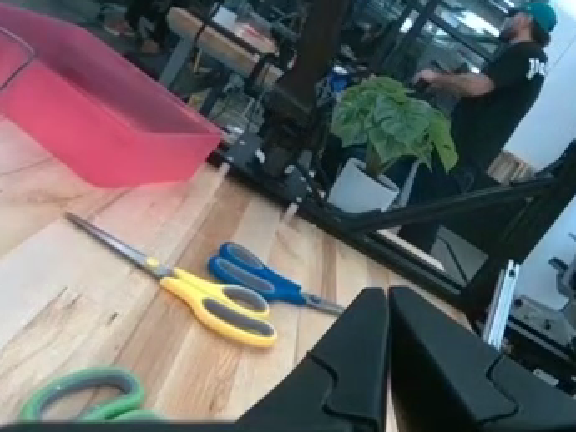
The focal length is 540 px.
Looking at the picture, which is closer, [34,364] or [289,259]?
[34,364]

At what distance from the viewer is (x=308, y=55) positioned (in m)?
0.67

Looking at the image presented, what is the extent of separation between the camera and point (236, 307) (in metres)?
0.46

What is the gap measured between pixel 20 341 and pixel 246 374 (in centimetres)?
15.3

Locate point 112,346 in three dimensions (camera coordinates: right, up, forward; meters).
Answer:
(-0.111, -0.084, 0.360)

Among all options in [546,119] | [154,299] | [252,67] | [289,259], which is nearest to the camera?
[154,299]

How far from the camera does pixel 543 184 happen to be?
72.9 centimetres

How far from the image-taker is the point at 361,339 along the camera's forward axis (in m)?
0.08

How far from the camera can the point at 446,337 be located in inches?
3.08

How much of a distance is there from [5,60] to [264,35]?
1671 mm

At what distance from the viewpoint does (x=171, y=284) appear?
0.44 metres

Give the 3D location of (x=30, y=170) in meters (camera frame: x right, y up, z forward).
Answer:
(-0.222, 0.039, 0.493)

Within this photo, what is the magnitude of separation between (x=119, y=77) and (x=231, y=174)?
0.19 meters

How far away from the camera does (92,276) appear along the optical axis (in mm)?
411

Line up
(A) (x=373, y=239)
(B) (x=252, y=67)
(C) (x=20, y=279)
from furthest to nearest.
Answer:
(B) (x=252, y=67) → (A) (x=373, y=239) → (C) (x=20, y=279)

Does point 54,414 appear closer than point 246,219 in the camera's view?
Yes

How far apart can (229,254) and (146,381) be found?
0.632 feet

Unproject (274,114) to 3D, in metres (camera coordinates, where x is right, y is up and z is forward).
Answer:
(-0.016, 0.136, 0.731)

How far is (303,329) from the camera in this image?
19.81 inches

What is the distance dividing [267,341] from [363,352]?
0.38m

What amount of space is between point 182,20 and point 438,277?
4.766 feet

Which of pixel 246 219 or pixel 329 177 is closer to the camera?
pixel 246 219

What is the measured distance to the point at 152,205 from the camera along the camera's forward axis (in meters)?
0.56
